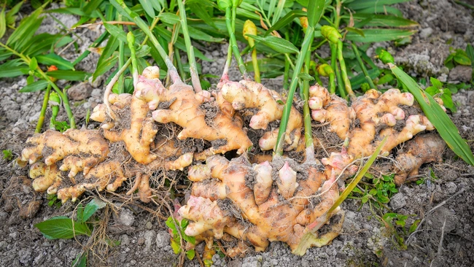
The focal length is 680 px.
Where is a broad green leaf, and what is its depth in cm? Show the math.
Position in the image: (379, 35)
Opposite edges: (346, 37), (416, 31)
Apparent span = √((416 - 346)² + (37 - 31)²) = 70 px
Actual span ≈ 10.3 cm
Distance = focal length · actual span / apparent span = 680 · 10.3 / 70 = 100.1 cm
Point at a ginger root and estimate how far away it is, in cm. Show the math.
Position in the image: (257, 202)
Opposite edges: (179, 211), (335, 200)
Apparent span = √((335 - 179)² + (211 - 200)²) = 156 px
Actual span ≈ 17.5 cm
Distance = focal length · actual span / apparent span = 680 · 17.5 / 156 = 76.3 cm
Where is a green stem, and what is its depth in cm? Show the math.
Position in the image: (292, 90)
Opposite edges: (275, 155), (310, 25)
Apparent span = √((310 - 275)² + (155 - 25)²) = 135 px
Actual span ≈ 15.8 cm
Distance = focal length · actual span / apparent span = 680 · 15.8 / 135 = 79.6 cm
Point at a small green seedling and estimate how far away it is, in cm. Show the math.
Position in the image: (179, 235)
Opposite edges: (171, 217), (189, 259)
Apparent span = √((189 - 171)² + (259 - 217)²) = 46 px
Actual span ≈ 5.4 cm
Distance = focal length · actual span / apparent span = 680 · 5.4 / 46 = 79.8 cm
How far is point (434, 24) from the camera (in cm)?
109.0
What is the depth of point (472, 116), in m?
0.925
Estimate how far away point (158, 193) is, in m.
0.823
